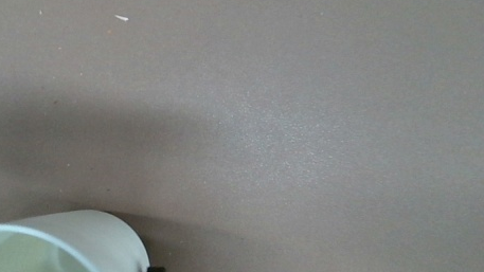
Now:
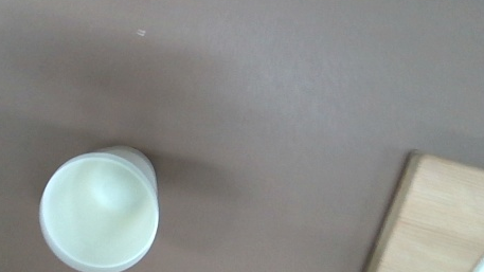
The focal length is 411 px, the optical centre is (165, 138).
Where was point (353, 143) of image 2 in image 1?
[465, 182]
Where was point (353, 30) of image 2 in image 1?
[449, 5]
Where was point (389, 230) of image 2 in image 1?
out of view
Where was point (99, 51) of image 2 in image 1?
[48, 46]
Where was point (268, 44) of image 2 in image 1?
[321, 30]
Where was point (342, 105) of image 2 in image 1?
[443, 121]
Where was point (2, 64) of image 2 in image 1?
out of view
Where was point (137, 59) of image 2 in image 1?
[111, 58]
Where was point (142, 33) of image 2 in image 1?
[119, 16]
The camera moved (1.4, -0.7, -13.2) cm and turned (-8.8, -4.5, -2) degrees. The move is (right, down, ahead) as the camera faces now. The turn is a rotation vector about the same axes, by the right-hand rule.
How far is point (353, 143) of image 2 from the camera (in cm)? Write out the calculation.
In image 1: (465, 182)
Lens distortion: small
With the camera's turn undone = (465, 182) rotated by (8.8, 4.5, 2) degrees = (515, 131)
Shift in x = 515 − 353 = 162 px
Pixels from centre = 515 − 165 = 350 px
Depth = (focal length × move right − pixels from centre × move ahead) / shift = (411 × 1.4 − 350 × (-13.2)) / 162 = (575.4 − (-4620)) / 162 = 5195.4 / 162 = 32.1 cm
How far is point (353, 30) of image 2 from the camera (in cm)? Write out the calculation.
In image 1: (449, 5)
Lens distortion: small
With the camera's turn undone = (449, 5) rotated by (8.8, 4.5, 2) degrees = (527, -68)
Shift in x = 527 − 353 = 174 px
Pixels from centre = 527 − 165 = 362 px
Depth = (focal length × move right − pixels from centre × move ahead) / shift = (411 × 1.4 − 362 × (-13.2)) / 174 = (575.4 − (-4778.4)) / 174 = 5353.8 / 174 = 30.8 cm
